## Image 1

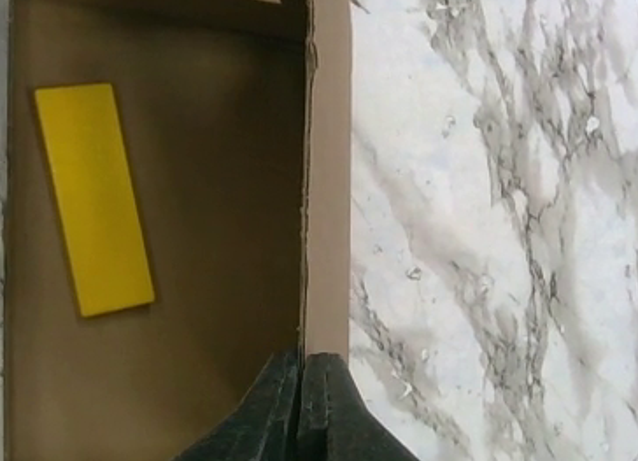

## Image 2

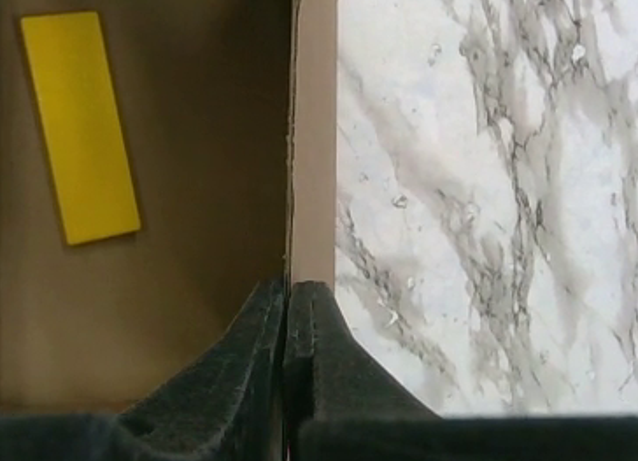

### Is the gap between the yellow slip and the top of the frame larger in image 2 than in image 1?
no

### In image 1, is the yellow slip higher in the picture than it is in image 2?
no

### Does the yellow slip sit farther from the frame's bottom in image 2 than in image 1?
yes

